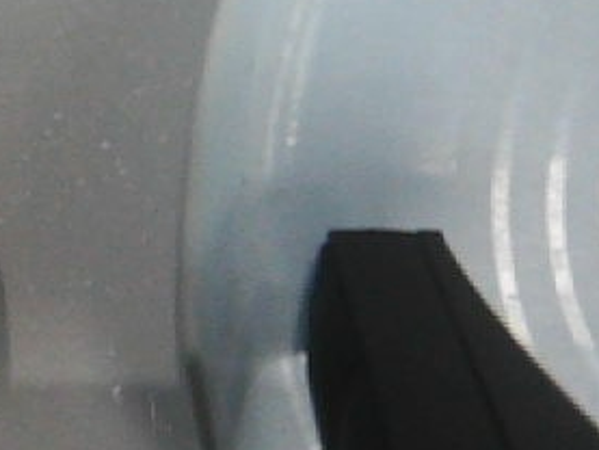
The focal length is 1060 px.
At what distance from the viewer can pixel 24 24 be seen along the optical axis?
0.400ft

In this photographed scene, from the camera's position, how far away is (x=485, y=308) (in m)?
0.107

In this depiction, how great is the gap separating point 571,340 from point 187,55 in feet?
0.199

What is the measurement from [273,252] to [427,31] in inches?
1.28

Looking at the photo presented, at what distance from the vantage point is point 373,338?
0.327 feet

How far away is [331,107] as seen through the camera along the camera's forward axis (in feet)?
0.421

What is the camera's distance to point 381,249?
11.6 centimetres

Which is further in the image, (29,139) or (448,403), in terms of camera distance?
(29,139)

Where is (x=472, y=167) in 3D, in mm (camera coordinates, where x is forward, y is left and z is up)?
(134, -21, 7)

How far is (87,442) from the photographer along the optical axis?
0.454 feet

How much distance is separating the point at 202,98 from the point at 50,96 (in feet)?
0.060

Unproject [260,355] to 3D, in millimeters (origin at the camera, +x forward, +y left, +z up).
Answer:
(135, 5, -16)

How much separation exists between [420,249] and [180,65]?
0.036m

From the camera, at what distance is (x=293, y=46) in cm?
12.6

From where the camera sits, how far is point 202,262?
132 millimetres

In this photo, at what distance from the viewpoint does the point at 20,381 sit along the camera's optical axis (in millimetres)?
134

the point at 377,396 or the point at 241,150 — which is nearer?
the point at 377,396

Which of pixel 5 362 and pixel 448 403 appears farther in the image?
pixel 5 362

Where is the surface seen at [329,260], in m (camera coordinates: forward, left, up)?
(0.116, -0.003, -0.004)

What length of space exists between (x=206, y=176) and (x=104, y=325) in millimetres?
23
